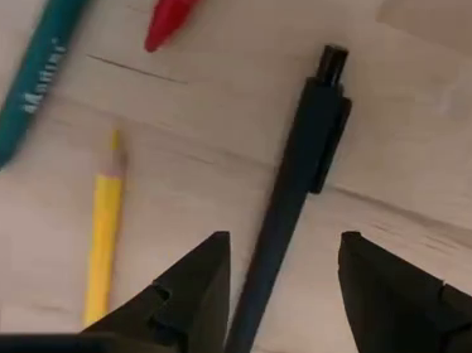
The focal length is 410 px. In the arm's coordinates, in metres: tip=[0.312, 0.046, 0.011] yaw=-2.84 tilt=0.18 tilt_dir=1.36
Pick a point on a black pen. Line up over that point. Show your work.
Black pen: at (284, 206)
Where the gripper would land: (290, 213)
Gap right in the picture ≈ -0.001 m
Gap up in the picture ≈ 0.003 m
Picture right, in the arm's axes = (cos(yaw), sin(yaw)) = (cos(-2.84), sin(-2.84)) = (-0.955, -0.297)
Picture up, in the arm's axes = (-sin(yaw), cos(yaw)) = (0.297, -0.955)
Move = gap right * picture right + gap up * picture up = -0.001 * (-0.955, -0.297) + 0.003 * (0.297, -0.955) = (0.002, -0.003) m
New position = tip + move = (0.312, 0.046) + (0.002, -0.003) = (0.314, 0.043) m
Distance to move = sqrt(0.002^2 + (-0.003)^2) = 0.004 m
Lined up already (within 0.02 m)? 0.004 < 0.02, so yes
